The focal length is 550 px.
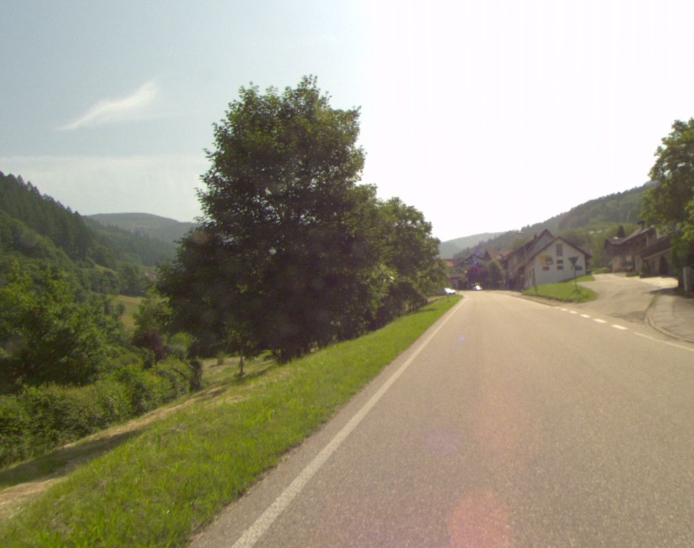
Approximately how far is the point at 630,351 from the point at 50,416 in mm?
23027

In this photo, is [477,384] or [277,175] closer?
[477,384]

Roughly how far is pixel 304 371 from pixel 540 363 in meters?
4.80

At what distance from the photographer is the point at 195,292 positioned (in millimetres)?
19439

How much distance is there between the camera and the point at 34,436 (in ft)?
81.8

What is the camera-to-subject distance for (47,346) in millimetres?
31954

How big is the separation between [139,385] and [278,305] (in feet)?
59.1

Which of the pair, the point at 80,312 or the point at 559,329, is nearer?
the point at 559,329

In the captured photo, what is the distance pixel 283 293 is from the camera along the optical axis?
66.6ft

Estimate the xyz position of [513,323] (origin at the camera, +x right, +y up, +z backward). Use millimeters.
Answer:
(7124, -2081, -22467)

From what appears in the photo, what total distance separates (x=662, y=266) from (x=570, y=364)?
52348 millimetres

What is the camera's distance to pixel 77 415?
26860mm

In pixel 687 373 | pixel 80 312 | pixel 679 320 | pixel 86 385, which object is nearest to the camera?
pixel 687 373

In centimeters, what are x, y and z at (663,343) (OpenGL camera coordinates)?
(849, -186, -1335)

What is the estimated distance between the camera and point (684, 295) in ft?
89.7

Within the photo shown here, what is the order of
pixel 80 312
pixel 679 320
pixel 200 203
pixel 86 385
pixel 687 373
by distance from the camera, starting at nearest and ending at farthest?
pixel 687 373
pixel 679 320
pixel 200 203
pixel 86 385
pixel 80 312

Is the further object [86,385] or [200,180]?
[86,385]

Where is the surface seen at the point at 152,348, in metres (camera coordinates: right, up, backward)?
(-20.79, -8.55, -69.16)

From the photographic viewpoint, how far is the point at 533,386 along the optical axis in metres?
8.63

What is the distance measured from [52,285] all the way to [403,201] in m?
20.4

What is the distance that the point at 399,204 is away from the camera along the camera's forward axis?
3498cm

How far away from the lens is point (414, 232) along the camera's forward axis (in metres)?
35.2

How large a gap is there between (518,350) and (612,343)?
9.72 ft
